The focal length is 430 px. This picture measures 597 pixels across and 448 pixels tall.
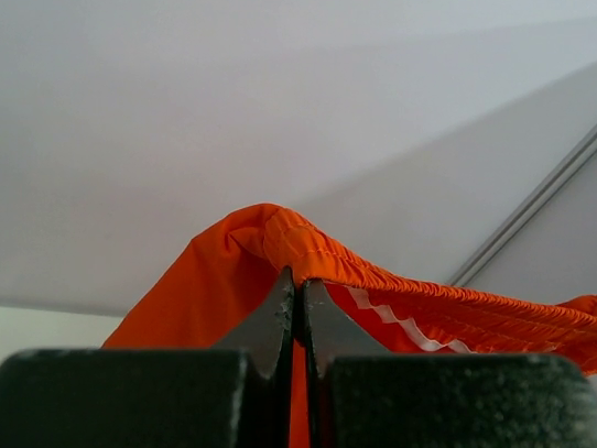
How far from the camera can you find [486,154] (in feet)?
2.542

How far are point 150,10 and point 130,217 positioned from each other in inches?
11.53

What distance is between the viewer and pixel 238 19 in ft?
1.634

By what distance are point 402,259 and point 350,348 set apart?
2.794 feet

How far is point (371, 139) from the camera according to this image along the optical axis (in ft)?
2.211

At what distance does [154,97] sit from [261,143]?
0.158 m

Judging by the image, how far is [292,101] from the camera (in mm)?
590

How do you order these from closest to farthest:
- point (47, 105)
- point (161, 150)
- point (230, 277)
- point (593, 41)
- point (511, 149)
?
1. point (230, 277)
2. point (47, 105)
3. point (161, 150)
4. point (593, 41)
5. point (511, 149)

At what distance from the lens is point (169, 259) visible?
28.03 inches

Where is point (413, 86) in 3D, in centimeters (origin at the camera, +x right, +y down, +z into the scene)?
(16.8, -20.4, 63.2)

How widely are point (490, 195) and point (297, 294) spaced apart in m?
0.829

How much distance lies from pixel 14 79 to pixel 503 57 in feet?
2.144

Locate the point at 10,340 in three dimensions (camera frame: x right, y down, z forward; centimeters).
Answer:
(-43.7, 17.7, 65.0)

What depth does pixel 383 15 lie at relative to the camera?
0.547 meters

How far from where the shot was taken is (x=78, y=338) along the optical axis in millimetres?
709

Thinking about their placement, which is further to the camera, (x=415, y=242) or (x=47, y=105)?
(x=415, y=242)

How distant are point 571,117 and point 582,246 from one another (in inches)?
9.59

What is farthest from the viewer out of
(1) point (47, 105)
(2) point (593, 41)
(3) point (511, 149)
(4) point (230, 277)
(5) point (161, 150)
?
(3) point (511, 149)

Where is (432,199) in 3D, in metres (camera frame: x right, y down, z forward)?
(0.249, -0.048, 0.812)

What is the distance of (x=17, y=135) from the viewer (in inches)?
20.09

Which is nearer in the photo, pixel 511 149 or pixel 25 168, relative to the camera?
pixel 25 168

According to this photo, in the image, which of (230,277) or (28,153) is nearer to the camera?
(230,277)

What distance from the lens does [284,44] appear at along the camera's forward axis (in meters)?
0.534
